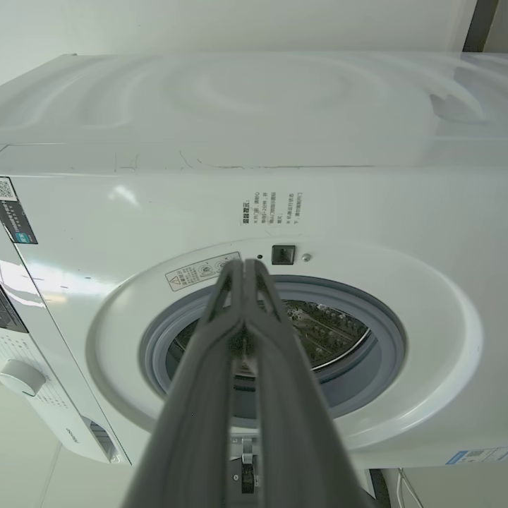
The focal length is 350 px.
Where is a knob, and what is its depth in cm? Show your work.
Location: (20, 378)
Edges: (3, 368), (39, 388)
Apparent size = √((39 − 3)² + (388 − 368)²) = 41 px
Real size ≈ 5.2 cm
Distance from the camera = focal length × real size / apparent size = 350 × 5.2 / 41 = 44.4 cm
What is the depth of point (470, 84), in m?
0.469
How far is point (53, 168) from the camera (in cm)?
26.3
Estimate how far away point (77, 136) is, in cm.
30.7
